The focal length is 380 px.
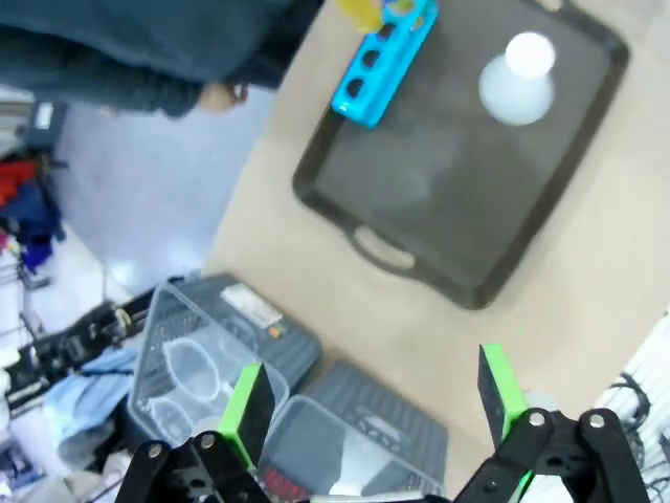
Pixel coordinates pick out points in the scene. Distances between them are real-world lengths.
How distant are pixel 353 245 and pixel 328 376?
172 millimetres

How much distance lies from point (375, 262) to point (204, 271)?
11.72 inches

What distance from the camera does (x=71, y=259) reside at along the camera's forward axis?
7.331 ft

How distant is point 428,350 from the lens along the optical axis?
0.48 m

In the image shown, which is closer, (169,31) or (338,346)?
(169,31)

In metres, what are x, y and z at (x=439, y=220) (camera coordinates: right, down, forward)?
(0.120, -0.044, 0.441)

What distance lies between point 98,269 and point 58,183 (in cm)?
76.7

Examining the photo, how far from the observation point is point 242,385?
126 mm

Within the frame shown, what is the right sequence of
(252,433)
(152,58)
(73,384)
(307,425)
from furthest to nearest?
(73,384), (307,425), (152,58), (252,433)

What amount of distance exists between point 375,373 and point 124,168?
194.3cm

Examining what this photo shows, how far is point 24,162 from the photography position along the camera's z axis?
186.1 cm

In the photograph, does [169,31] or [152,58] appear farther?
[152,58]

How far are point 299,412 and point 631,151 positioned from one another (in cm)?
59.7

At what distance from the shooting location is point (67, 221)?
218.4 cm

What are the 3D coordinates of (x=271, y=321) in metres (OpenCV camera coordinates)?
(-0.091, 0.087, 0.512)

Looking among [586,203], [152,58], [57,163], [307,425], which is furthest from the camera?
[57,163]

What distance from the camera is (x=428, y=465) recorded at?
40.0 centimetres

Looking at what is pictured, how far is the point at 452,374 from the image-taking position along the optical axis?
1.567 ft

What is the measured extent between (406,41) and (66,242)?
274.4 centimetres

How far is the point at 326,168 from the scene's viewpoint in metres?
0.48

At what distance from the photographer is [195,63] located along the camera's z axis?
1.556 ft

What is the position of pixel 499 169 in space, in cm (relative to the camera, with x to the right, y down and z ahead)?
(18.6, -10.1, 40.3)

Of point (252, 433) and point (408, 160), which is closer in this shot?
point (252, 433)
